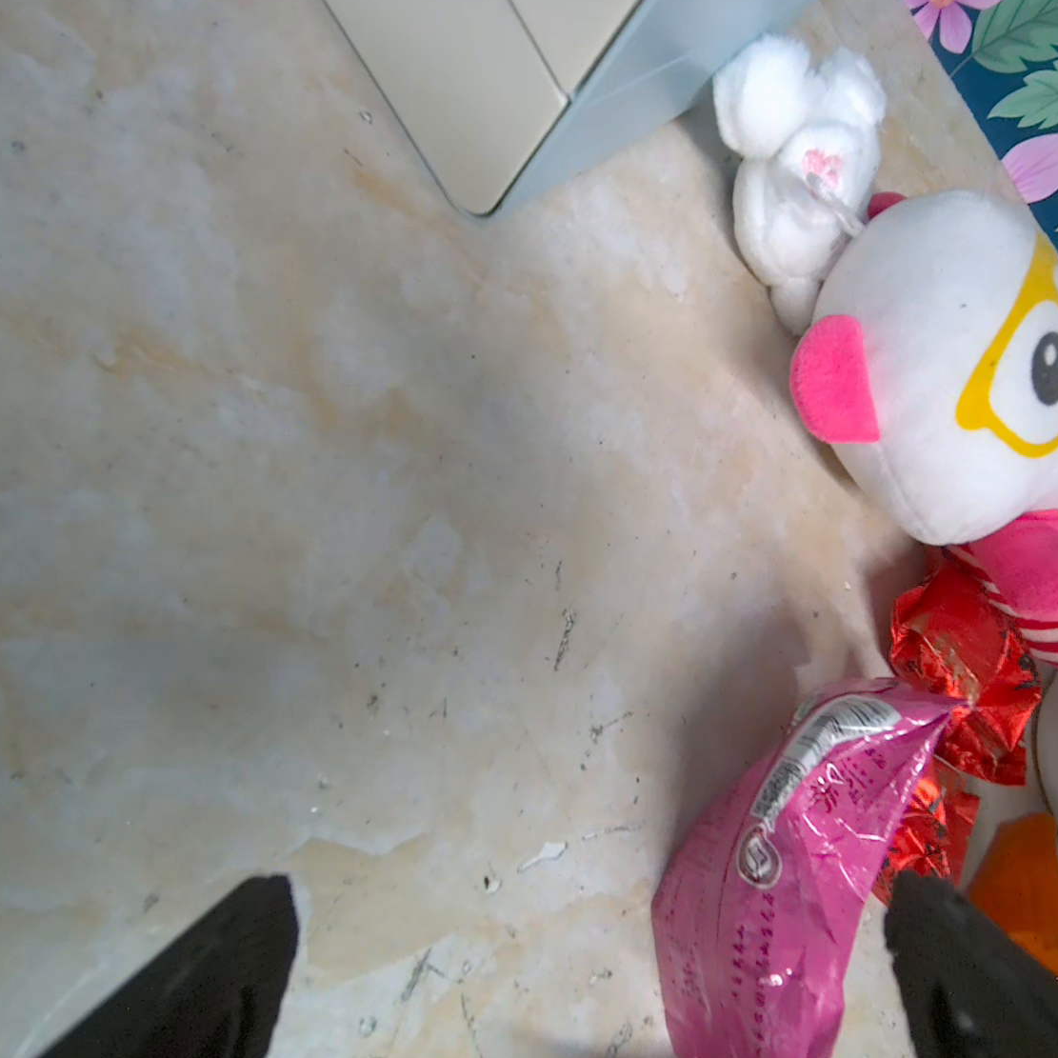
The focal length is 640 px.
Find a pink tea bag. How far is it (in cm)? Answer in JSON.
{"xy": [764, 886], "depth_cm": 16.2}
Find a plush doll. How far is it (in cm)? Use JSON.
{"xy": [954, 382], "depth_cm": 19.0}
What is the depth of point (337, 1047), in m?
0.142
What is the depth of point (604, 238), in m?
0.212
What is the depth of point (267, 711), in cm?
14.2
